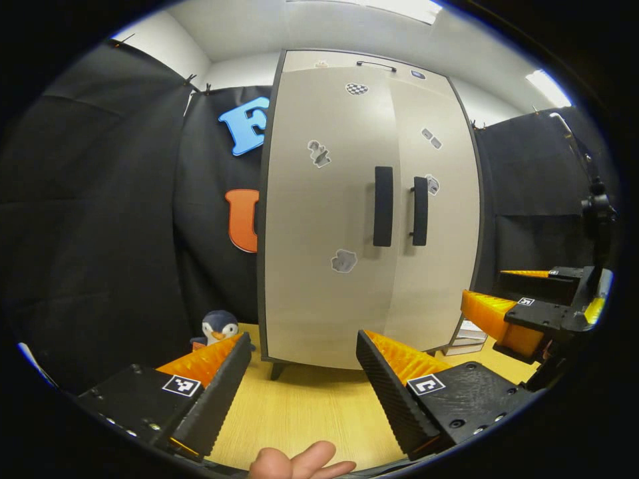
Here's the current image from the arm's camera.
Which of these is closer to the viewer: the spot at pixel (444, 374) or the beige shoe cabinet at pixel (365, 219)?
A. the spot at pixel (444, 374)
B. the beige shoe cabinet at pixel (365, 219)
A. the spot at pixel (444, 374)

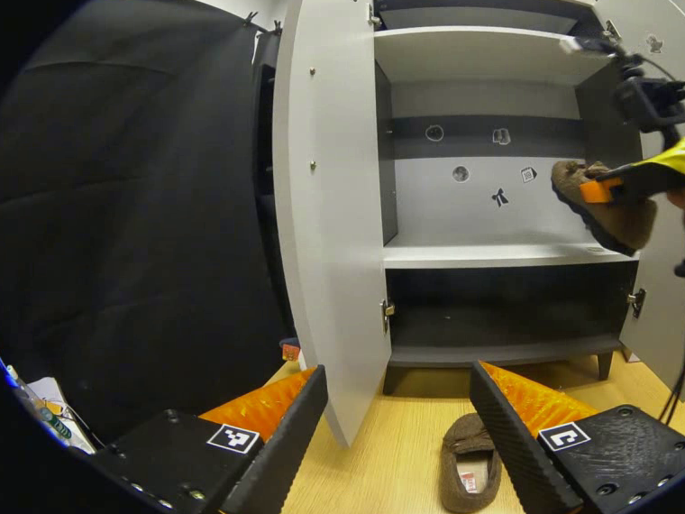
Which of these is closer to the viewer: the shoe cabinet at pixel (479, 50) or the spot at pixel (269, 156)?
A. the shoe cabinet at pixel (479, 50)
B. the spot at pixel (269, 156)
A. the shoe cabinet at pixel (479, 50)

